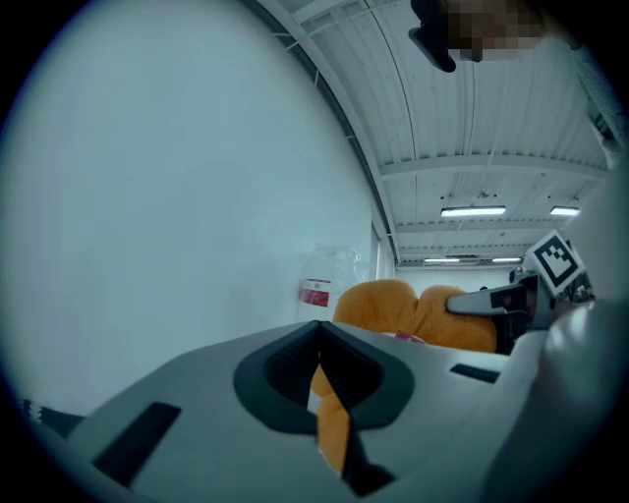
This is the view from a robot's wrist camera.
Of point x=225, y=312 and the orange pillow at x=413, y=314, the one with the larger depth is point x=225, y=312.
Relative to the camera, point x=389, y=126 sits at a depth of 47.4 in.
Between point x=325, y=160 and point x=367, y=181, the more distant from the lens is point x=367, y=181.
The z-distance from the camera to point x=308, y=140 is 30.1 in.
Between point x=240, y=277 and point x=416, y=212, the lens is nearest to point x=240, y=277.
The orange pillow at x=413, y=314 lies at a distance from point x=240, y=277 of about 18.3 in.
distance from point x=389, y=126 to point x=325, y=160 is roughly 41.1 in
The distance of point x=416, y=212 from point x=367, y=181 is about 57.4 in.
